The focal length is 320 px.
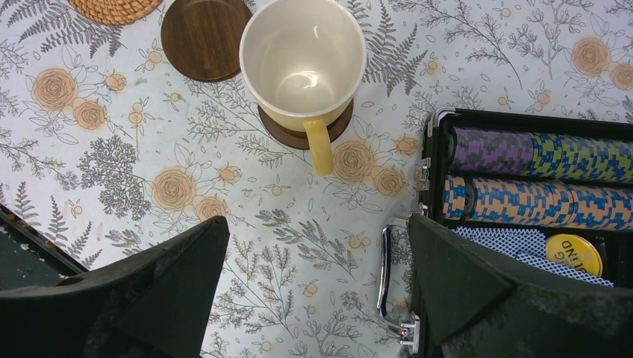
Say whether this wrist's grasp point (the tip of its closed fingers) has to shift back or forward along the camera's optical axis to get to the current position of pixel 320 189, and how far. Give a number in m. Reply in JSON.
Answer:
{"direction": "forward", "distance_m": 0.161}

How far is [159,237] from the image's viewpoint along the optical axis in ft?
0.998

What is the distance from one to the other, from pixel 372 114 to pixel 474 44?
0.411 feet

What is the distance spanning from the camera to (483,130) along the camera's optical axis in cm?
27.7

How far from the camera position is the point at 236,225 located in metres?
0.307

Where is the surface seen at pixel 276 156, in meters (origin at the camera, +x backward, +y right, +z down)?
(-0.310, -0.041, -0.025)

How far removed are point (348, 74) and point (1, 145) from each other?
0.328 metres

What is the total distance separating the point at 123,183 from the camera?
30.4cm

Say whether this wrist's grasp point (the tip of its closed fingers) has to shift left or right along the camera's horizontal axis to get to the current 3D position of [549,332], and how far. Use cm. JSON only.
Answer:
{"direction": "right", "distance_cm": 4.3}

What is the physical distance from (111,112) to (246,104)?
128 millimetres

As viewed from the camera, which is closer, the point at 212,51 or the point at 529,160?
the point at 529,160

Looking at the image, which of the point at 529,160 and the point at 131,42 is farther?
the point at 131,42

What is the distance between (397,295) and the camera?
311 mm

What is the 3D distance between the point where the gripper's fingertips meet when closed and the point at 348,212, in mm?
165

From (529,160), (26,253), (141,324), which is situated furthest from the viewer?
(26,253)

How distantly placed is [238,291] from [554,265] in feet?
0.946

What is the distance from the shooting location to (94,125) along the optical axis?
0.997ft

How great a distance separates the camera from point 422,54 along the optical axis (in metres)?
0.317

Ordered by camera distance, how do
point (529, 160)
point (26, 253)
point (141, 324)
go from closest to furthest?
point (141, 324) → point (529, 160) → point (26, 253)

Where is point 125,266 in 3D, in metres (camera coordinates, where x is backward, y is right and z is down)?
(-0.087, -0.052, 0.023)

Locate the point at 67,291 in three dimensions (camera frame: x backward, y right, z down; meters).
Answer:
(-0.062, -0.049, 0.021)

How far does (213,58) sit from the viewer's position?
0.304m

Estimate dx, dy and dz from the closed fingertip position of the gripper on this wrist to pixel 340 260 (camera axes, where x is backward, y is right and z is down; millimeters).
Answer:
(-161, 21, 57)

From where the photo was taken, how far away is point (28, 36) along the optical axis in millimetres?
303

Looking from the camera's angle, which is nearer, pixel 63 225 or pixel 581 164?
pixel 581 164

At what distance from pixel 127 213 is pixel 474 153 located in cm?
31.8

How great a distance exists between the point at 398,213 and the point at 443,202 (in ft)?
0.173
